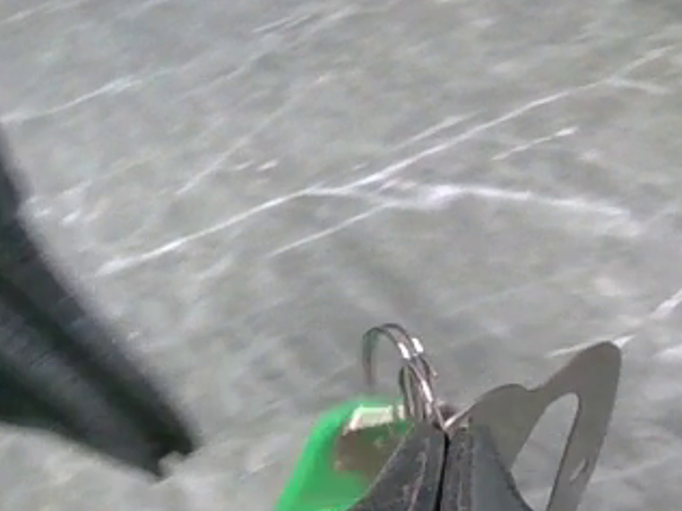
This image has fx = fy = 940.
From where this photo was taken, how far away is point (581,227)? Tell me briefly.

Roughly 0.373 meters.

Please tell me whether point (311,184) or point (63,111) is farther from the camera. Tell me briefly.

Point (63,111) is further away.

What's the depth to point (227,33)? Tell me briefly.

Depth: 0.540 meters.

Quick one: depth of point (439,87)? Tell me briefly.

Roughly 0.453 meters from the viewpoint.

